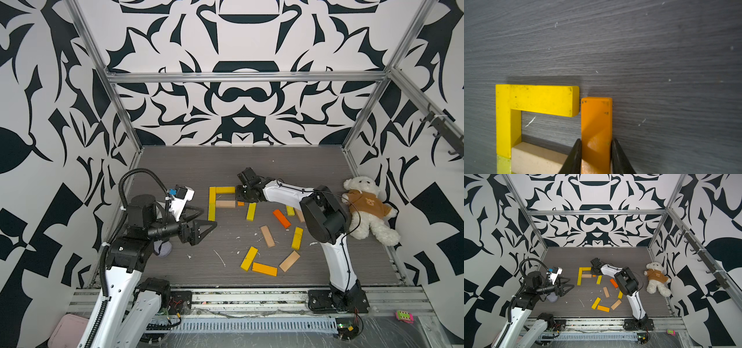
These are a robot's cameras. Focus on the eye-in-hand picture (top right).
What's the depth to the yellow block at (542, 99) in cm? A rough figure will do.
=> 11 centimeters
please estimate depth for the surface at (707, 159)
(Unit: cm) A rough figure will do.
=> 8 centimeters
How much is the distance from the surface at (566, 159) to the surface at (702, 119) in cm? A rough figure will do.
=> 11 centimeters
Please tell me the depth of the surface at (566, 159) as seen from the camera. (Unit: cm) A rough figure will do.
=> 7 centimeters
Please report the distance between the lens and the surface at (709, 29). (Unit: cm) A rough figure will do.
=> 7 centimeters
